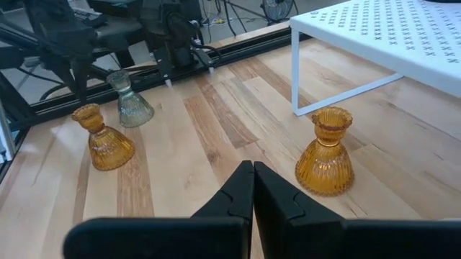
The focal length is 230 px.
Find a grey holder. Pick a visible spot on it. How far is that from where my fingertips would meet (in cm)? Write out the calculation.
Where the fingertips would meet: pixel (253, 170), depth ≈ 10.9 cm
Grey holder: pixel (133, 104), depth ≈ 42.8 cm
Forward = object depth - fingertip depth = 42.8 - 10.9 = 31.9 cm
Right of the fingertips ≈ -19.0 cm
Down from the fingertips ≈ -6.7 cm
Distance = √(forward² + right² + down²) = √(31.9² + (-19.0)² + (-6.7)²) = 37.7 cm
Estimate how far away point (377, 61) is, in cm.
19.8
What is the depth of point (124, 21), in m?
0.828
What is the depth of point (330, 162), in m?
0.258
